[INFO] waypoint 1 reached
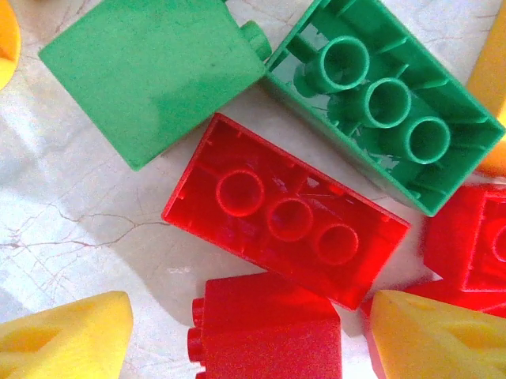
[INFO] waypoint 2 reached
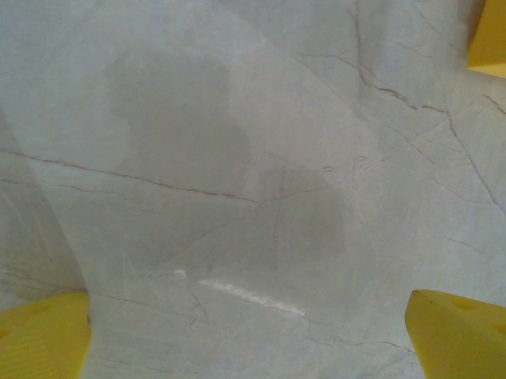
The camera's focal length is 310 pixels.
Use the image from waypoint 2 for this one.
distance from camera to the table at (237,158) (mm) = 91
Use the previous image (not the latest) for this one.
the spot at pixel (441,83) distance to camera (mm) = 82
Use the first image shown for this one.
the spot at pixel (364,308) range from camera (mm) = 118
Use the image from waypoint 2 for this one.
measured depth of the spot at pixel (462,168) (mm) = 110
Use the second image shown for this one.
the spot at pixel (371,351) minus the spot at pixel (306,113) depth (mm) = 33
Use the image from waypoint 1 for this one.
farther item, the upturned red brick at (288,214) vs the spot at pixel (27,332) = upturned red brick at (288,214)
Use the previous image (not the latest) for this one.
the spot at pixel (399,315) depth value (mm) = 77
